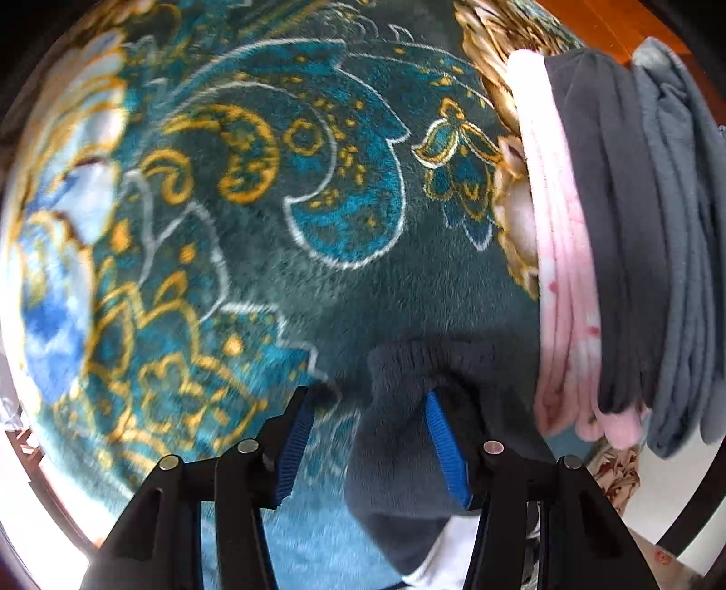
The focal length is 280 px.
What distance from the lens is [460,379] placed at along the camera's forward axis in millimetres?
121

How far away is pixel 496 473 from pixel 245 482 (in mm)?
65

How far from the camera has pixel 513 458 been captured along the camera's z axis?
0.212 feet

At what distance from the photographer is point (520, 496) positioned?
5.0cm

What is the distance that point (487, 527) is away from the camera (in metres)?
0.043

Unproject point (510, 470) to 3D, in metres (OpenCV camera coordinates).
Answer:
(0.040, 0.043, 0.059)

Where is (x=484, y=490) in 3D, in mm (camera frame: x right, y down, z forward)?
(32, 48, 59)

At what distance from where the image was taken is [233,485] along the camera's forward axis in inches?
2.12

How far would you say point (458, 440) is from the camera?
78mm

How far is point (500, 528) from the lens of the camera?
42 mm

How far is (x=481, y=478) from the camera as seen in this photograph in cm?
6.4

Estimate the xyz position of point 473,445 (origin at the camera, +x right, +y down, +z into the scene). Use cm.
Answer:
(3.4, 4.1, 7.5)

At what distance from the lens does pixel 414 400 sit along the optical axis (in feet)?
0.379
